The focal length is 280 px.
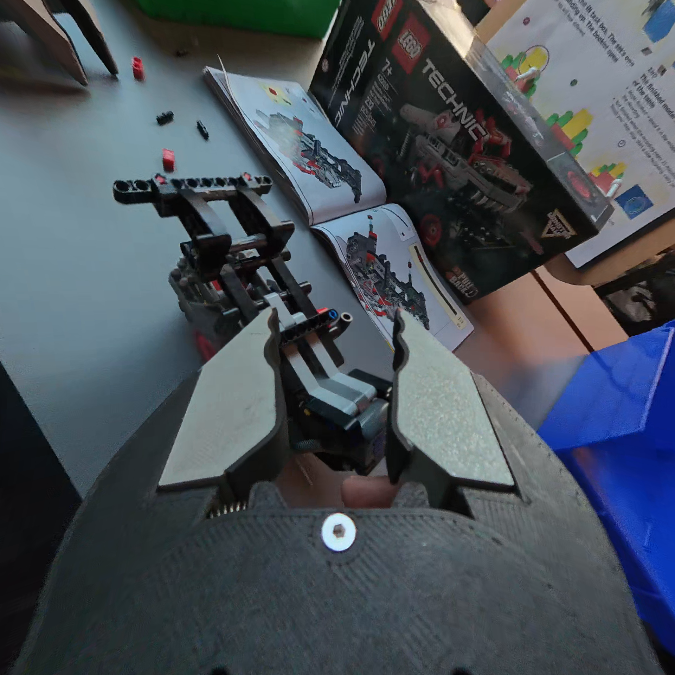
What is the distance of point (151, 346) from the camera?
186 millimetres

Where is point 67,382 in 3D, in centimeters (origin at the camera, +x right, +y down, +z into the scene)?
(-15.4, 2.6, 16.1)

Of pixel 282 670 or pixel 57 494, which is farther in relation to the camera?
pixel 57 494

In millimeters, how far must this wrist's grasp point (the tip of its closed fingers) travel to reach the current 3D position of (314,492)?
132

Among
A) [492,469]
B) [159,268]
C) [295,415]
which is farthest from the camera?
[159,268]

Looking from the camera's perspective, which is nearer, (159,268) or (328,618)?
(328,618)

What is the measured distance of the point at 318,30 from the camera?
0.416m

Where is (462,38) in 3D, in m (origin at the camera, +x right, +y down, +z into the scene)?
(0.116, -0.278, 0.263)

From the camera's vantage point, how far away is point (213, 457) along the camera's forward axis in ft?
0.217

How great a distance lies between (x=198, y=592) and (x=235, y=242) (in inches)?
5.53

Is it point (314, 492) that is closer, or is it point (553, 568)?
point (553, 568)

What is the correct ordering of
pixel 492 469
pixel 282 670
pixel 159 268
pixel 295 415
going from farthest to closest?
1. pixel 159 268
2. pixel 295 415
3. pixel 492 469
4. pixel 282 670

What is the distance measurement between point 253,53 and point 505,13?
0.966ft

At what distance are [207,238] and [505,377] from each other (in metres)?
0.346

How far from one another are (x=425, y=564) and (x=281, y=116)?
39.0 cm

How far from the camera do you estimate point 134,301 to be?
191mm

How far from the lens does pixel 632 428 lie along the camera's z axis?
22.8 cm

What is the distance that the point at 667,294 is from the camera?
1.625m

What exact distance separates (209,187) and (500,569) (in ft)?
0.598

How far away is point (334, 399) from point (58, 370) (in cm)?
16.0

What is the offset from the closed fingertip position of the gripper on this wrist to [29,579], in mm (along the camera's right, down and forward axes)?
(-182, 157, 15)

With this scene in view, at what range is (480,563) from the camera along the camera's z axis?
0.046m

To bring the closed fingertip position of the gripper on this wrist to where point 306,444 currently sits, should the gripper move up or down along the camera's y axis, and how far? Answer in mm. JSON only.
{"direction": "down", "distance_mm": 71}

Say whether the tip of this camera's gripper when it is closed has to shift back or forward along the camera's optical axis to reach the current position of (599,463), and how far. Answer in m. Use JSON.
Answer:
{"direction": "forward", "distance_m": 0.203}

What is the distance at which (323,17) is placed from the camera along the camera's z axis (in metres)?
0.402

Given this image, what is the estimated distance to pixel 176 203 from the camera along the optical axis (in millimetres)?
139

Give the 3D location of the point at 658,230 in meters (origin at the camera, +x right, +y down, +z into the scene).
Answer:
(0.369, -0.124, 0.326)
